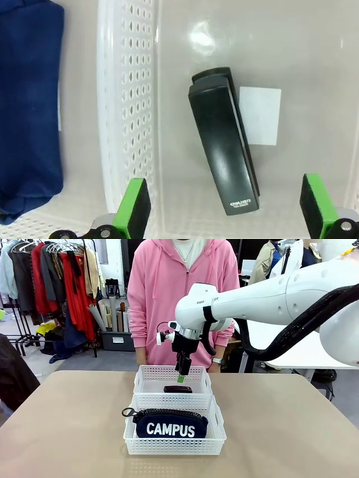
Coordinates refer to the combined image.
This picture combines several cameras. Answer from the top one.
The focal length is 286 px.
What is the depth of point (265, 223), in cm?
25.9
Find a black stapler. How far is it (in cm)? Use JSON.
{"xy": [225, 140], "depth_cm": 19.8}
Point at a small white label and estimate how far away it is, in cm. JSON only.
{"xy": [259, 115], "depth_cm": 24.3}
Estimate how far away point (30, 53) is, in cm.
20.2
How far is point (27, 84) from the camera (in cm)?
20.6
